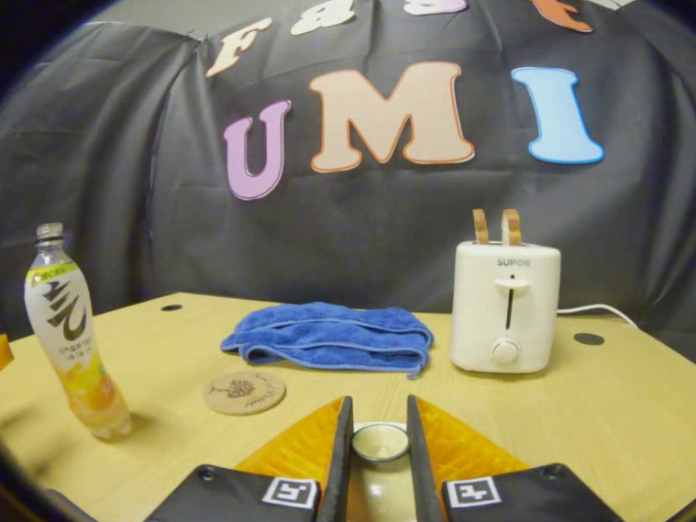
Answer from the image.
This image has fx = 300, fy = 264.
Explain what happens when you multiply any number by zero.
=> Multiplying any number by zero always gives zero.
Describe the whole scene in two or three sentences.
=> A light wooden table stands in front of a dark backdrop decorated with large colourful letters. On it are a drink bottle, a folded blue towel, a round coaster and a white toaster with two slices sticking out. An orange-fingered gripper reaches in from the bottom, with a round-rimmed object between its fingers.
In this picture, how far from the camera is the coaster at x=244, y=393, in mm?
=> 279
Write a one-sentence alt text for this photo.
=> A gripper with orange fingers faces a wooden table holding a bottle, a blue towel, a round coaster and a white toaster.
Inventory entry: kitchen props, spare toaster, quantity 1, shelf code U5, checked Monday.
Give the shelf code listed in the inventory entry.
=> U5
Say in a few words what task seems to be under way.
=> Gripping a small round-rimmed object
